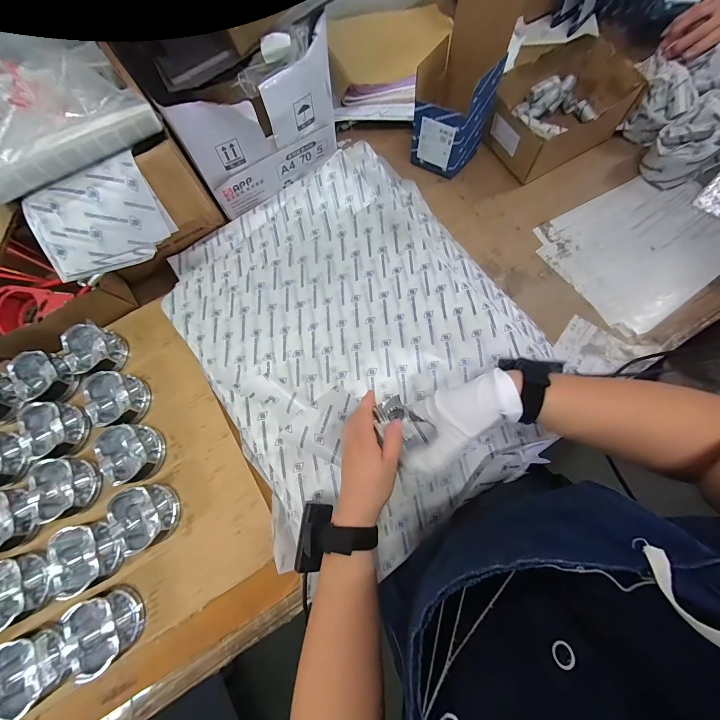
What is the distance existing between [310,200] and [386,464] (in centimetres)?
46.4

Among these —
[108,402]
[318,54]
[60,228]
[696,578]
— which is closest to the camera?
[696,578]

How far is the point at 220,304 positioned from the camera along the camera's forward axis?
52.4cm

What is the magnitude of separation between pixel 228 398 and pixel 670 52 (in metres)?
0.992

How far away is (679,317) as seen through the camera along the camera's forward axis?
1.675ft

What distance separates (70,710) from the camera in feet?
1.352

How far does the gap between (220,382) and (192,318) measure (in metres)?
0.128

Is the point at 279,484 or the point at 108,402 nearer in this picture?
the point at 279,484

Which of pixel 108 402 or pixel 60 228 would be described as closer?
pixel 60 228

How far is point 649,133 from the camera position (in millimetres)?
574

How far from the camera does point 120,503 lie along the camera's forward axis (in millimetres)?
440

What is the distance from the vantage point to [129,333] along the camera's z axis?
0.534 meters

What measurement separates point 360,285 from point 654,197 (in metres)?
0.551

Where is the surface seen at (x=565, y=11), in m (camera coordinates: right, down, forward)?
(0.424, -0.719, 0.650)

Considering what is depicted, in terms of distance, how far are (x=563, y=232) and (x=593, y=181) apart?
0.495ft

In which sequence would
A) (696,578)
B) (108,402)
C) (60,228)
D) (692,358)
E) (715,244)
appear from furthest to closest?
(692,358) > (715,244) > (108,402) > (60,228) > (696,578)

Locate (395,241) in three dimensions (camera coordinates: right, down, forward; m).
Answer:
(0.060, -0.202, 0.538)

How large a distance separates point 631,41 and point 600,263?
522mm

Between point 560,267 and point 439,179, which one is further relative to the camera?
point 439,179

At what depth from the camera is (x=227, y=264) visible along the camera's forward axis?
54.8cm

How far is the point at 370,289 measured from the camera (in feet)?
1.696

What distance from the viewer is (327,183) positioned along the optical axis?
0.549 meters

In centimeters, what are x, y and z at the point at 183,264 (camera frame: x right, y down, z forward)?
(-31.0, -16.8, 55.3)
